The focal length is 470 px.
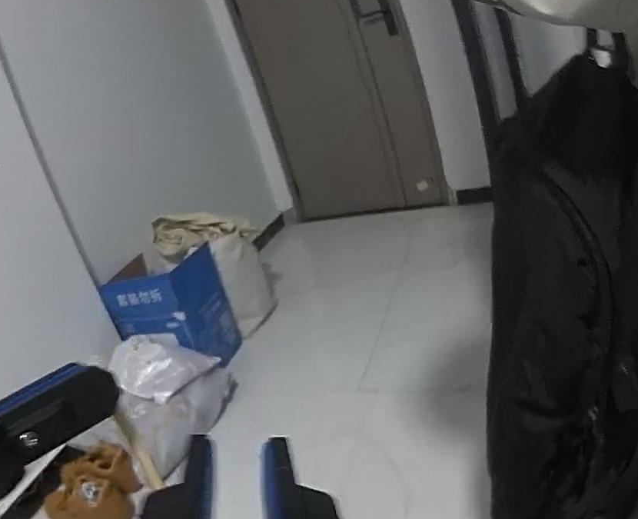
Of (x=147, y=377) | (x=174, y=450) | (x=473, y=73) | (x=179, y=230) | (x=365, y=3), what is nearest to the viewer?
(x=473, y=73)

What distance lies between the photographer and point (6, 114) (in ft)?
3.432

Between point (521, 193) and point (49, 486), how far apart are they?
49.42 inches

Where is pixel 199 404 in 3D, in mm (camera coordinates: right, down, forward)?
(-301, 370, 1137)

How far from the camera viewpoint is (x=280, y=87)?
7.697 feet

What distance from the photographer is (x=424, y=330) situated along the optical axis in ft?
4.525

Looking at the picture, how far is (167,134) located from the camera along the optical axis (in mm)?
1746

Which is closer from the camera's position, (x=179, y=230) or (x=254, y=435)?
(x=254, y=435)

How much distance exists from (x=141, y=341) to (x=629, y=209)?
1.258 metres

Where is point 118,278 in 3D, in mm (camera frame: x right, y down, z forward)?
(-613, 50, 1362)

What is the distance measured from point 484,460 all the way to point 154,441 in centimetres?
74.7

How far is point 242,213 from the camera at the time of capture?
223.1cm

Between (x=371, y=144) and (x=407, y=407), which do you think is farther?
(x=371, y=144)

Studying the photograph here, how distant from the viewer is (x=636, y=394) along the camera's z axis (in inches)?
10.97

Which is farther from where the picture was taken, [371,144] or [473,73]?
[371,144]

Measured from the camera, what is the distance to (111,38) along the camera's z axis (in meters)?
1.478

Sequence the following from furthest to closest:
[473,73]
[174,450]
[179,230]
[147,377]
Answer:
[179,230] → [147,377] → [174,450] → [473,73]

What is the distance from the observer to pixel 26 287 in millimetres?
1066

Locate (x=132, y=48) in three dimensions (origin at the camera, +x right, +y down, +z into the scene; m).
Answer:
(-0.673, -0.839, 1.588)

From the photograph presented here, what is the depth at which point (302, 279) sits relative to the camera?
191.2 centimetres

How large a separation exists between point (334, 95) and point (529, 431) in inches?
86.17

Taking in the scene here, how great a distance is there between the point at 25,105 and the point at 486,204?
1.977 metres

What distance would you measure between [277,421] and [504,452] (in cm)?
85.8
